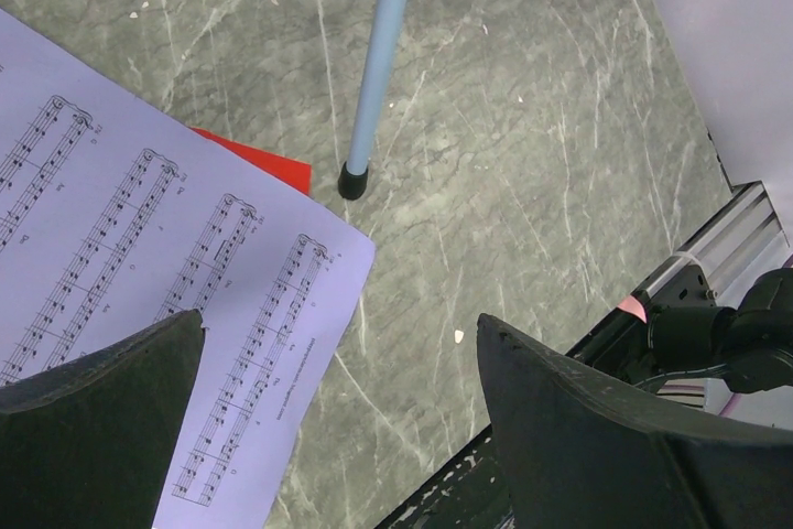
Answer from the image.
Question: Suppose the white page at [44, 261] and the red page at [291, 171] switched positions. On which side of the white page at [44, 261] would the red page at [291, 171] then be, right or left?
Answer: Left.

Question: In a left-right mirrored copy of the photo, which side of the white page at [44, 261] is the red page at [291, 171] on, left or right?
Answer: Left.

